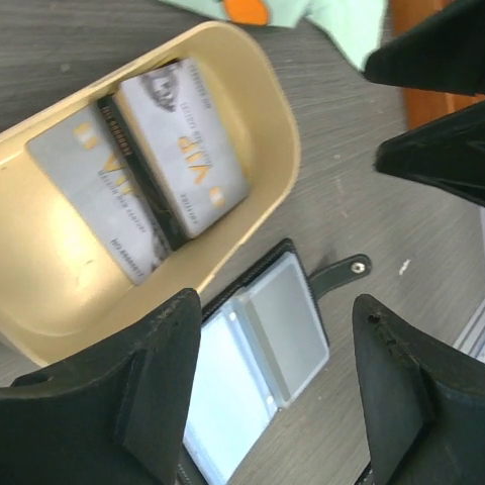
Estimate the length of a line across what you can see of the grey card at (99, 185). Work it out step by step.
Actual size: about 8.4 cm
Endpoints: (58, 123), (154, 268)
Apparent size = sqrt((154 - 58)^2 + (268 - 123)^2) = 174 px
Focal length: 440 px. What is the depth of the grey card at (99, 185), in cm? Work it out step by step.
Distance from the camera = focal length * actual size / apparent size = 440 * 8.4 / 174 = 21.2 cm
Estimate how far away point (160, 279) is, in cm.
22.7
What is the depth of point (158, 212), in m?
0.230
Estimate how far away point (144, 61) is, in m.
0.210
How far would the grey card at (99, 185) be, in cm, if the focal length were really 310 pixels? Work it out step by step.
Distance from the camera = focal length * actual size / apparent size = 310 * 8.4 / 174 = 15.0 cm
